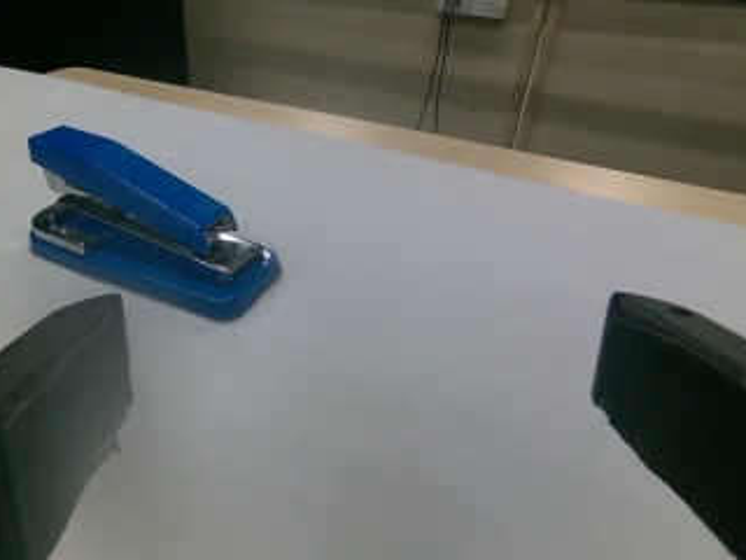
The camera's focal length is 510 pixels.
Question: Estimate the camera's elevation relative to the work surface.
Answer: 15.4 centimeters.

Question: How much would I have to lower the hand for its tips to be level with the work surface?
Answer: 8.0 centimeters.

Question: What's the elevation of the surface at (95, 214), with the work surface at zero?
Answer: 2.5 centimeters.

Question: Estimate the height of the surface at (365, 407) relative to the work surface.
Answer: 0.0 centimeters.

